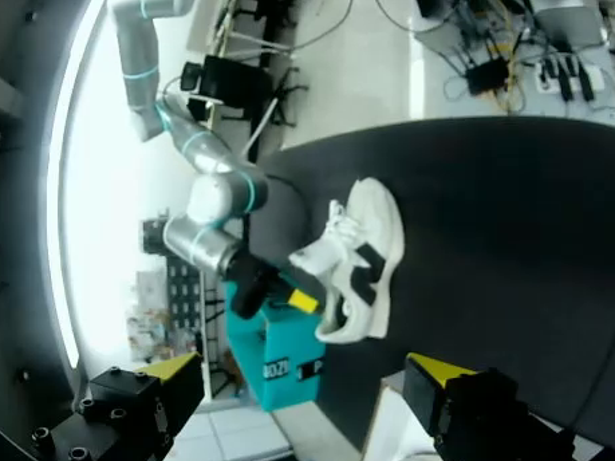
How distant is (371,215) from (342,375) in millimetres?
386

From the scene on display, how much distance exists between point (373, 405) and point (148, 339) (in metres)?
3.54

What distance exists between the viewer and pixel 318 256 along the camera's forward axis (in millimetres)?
420

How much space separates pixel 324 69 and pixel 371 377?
2254 millimetres

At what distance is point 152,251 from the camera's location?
2.65m

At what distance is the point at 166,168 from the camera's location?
2.89 meters

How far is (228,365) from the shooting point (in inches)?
135.32

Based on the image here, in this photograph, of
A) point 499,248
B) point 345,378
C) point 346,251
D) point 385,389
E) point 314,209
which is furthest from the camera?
point 314,209

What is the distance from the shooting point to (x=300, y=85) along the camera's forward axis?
243.7 centimetres

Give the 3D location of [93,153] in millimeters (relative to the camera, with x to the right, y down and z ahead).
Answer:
(-2407, -927, 2445)

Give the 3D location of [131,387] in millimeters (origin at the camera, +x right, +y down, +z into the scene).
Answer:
(-54, 47, 64)

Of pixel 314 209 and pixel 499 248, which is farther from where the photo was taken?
pixel 314 209

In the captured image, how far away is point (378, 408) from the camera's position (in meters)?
0.34

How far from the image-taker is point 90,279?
2610 millimetres

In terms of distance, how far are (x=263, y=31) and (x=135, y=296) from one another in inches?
151.11

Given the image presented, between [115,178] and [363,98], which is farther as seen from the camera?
[115,178]

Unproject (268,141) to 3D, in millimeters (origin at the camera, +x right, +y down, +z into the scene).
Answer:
(-439, -1021, 3102)

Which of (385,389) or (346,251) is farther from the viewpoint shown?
(346,251)

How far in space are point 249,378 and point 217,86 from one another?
7.083ft

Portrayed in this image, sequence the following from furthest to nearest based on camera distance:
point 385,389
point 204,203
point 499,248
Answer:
point 204,203 → point 385,389 → point 499,248

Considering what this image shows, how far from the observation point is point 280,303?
657 mm

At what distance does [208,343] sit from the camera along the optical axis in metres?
3.44

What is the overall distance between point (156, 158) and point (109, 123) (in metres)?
0.76
